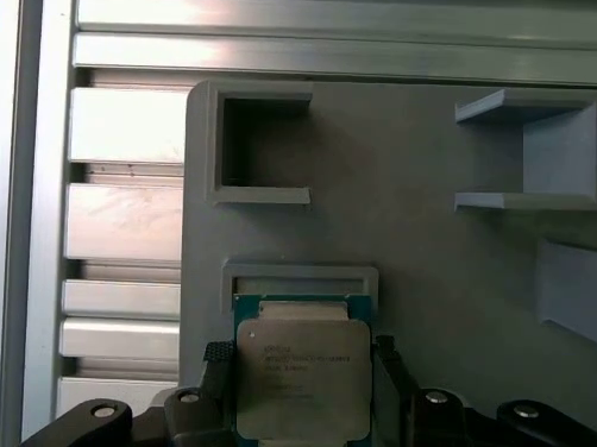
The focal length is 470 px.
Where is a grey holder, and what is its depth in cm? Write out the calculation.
Pixel: (559, 128)
Edges: (529, 98), (529, 209)
Apparent span = 209 - 98 = 111 px
Real span ≈ 3.6 cm
Distance from the camera = focal length * real span / apparent span = 470 * 3.6 / 111 = 15.2 cm
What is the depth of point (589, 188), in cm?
14.9
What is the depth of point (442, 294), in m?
0.19
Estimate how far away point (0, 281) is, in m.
0.19
